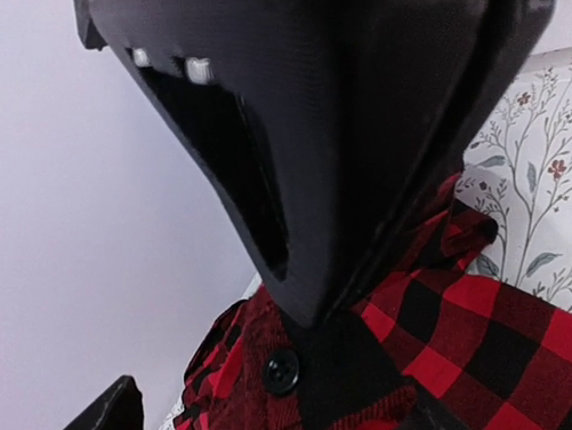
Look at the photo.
Relative to the camera, point x=486, y=332 sits at a depth of 22.5 cm.
The range from the camera to point x=169, y=201 is 53.0 cm.
The depth of point x=293, y=313 is 8.4 cm.
The distance between the lens and point x=129, y=79 is 48.6 cm.
